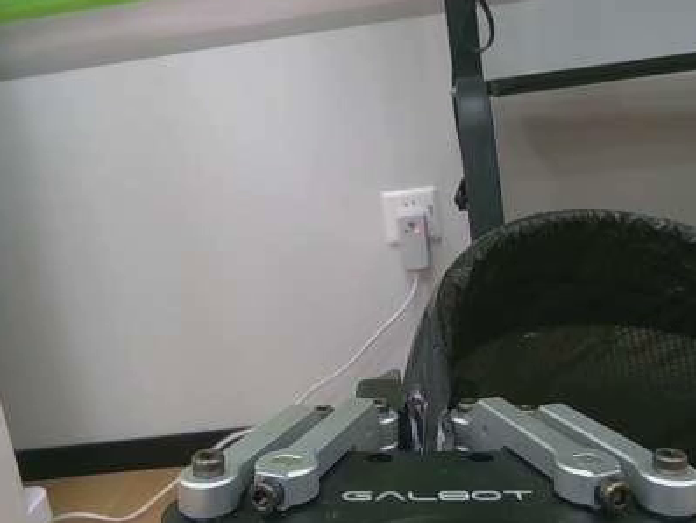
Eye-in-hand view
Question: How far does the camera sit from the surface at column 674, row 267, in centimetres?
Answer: 27.6

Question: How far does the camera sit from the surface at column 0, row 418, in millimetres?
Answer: 951

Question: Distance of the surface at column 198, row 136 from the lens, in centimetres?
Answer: 109.7

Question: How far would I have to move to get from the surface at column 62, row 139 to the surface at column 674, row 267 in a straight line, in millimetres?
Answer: 1050

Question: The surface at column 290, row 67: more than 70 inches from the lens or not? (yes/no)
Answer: no

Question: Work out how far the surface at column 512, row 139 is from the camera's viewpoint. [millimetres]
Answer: 1054

